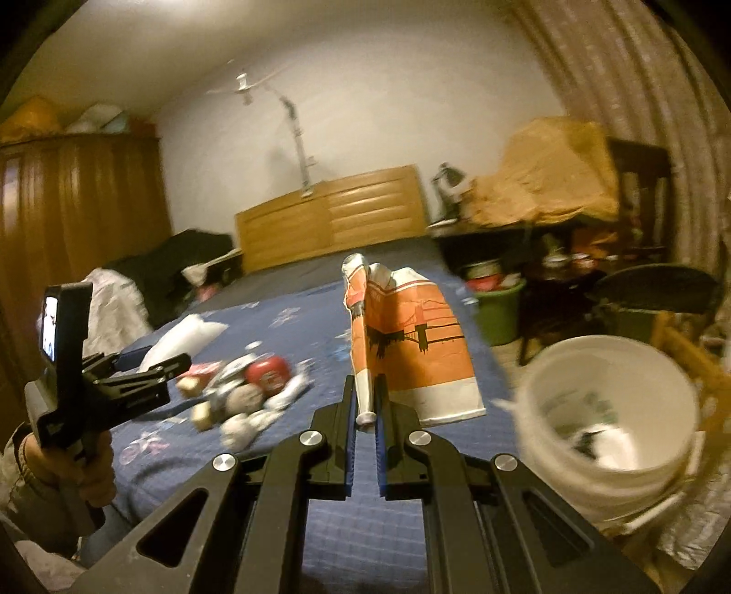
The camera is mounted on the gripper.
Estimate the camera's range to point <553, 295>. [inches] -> Roughly 43.9 inches
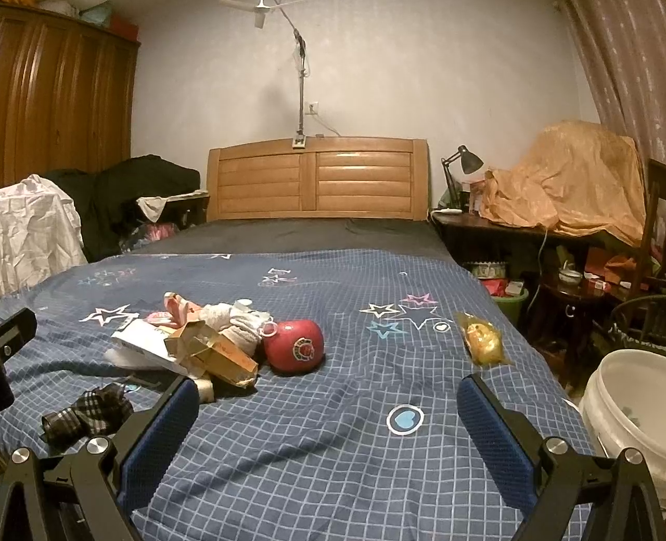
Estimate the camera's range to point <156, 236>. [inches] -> Roughly 64.8 inches
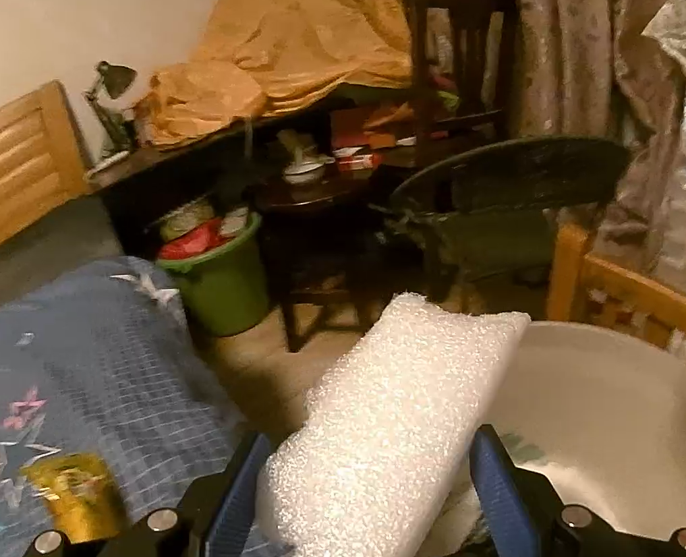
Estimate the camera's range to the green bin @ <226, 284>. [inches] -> Roughly 45.3 inches
